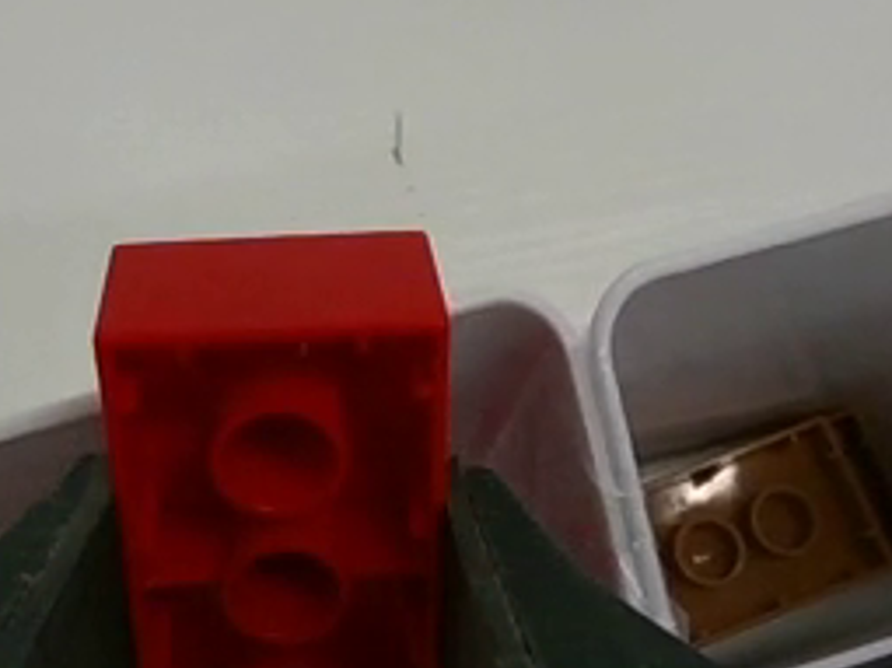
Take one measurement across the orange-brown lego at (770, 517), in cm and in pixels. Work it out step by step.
Real span ≈ 3.2 cm
Edges: (742, 443), (804, 603)
Apparent span = √((804 − 742)² + (603 − 443)²) = 172 px
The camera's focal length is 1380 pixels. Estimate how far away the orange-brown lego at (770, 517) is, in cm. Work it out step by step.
Depth = focal length × real span / apparent span = 1380 × 3.2 / 172 = 25.7 cm
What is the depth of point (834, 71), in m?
0.321
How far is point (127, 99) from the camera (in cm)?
30.9
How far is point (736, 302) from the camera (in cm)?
17.6
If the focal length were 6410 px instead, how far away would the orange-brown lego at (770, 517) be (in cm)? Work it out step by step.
Depth = focal length × real span / apparent span = 6410 × 3.2 / 172 = 119.3 cm
